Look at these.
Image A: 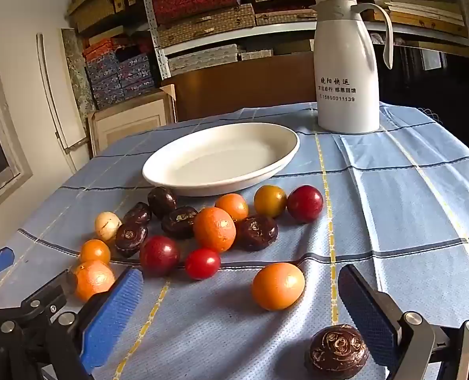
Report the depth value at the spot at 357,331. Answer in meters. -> 0.120 m.
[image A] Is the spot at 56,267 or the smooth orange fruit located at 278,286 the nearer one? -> The smooth orange fruit located at 278,286.
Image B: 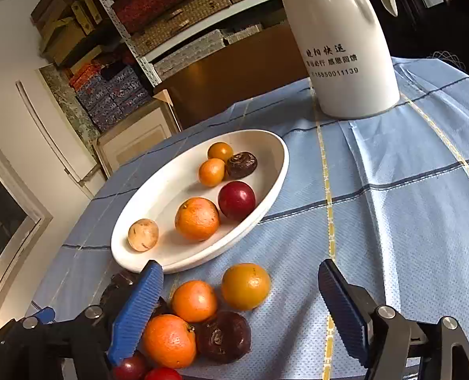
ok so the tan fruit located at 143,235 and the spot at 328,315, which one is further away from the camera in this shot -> The tan fruit located at 143,235.
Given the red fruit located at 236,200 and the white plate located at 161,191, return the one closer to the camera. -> The red fruit.
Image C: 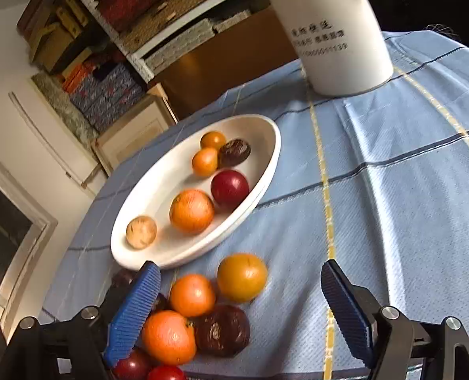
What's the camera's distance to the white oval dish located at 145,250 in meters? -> 0.278 m.
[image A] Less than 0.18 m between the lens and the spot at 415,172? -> No.
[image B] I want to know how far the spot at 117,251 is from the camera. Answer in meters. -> 0.268 m.
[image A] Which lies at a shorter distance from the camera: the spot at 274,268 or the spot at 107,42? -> The spot at 274,268.
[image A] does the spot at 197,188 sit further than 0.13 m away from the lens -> Yes.
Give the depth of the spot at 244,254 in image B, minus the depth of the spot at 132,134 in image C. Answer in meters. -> -1.063 m.
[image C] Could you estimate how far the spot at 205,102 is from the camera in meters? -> 1.171 m.
